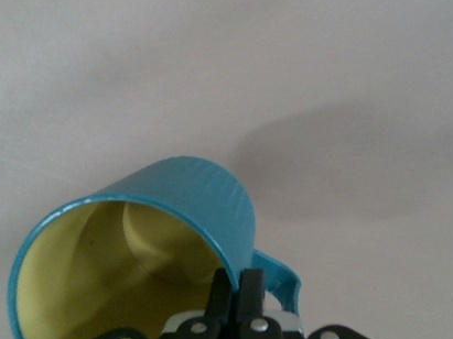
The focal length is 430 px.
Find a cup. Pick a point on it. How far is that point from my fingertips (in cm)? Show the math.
Where the fingertips would meet: pixel (239, 291), depth ≈ 16.4 cm
Cup: pixel (128, 255), depth ≈ 22.0 cm
Forward = object depth - fingertip depth = 22.0 - 16.4 = 5.6 cm
Right of the fingertips ≈ -6.1 cm
Down from the fingertips ≈ 0.2 cm
Straight-line distance = √(forward² + right² + down²) = √(5.6² + (-6.1)² + 0.2²) = 8.3 cm
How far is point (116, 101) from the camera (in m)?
0.328
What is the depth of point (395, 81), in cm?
30.1
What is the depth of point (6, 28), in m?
0.325
